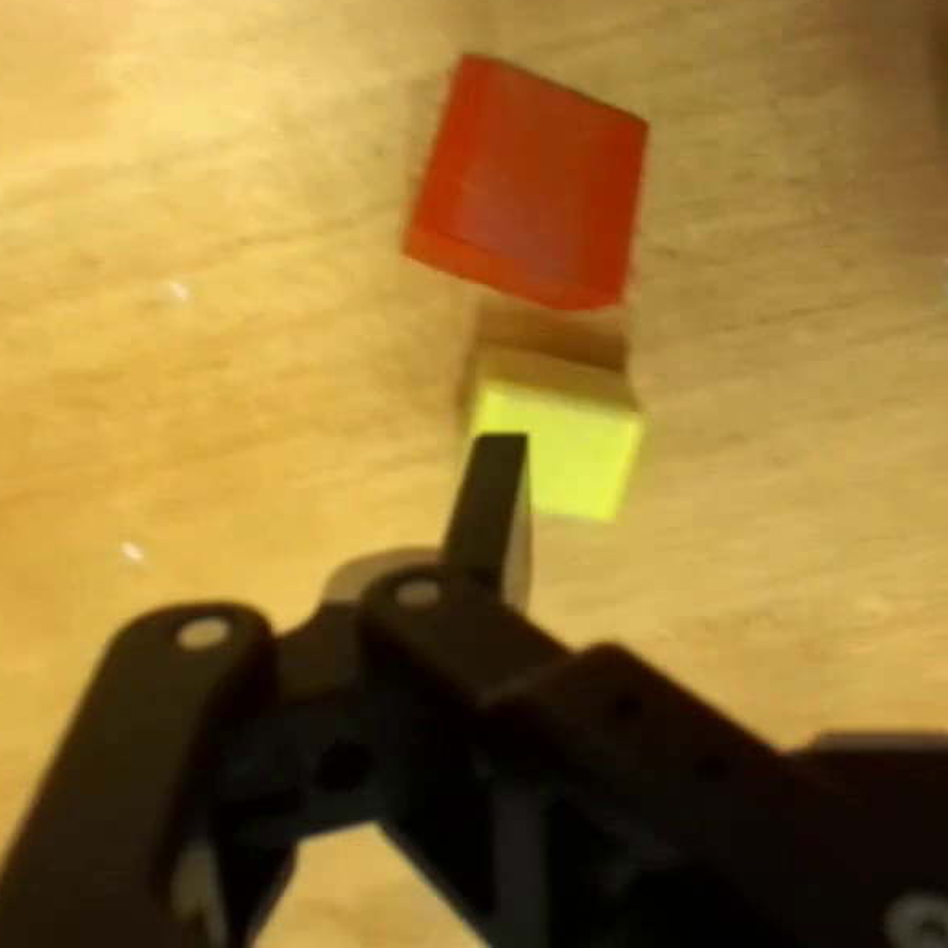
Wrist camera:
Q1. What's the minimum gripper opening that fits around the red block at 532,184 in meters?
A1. 0.040 m

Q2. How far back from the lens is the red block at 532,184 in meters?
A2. 0.219 m

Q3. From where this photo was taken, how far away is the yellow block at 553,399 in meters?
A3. 0.241 m

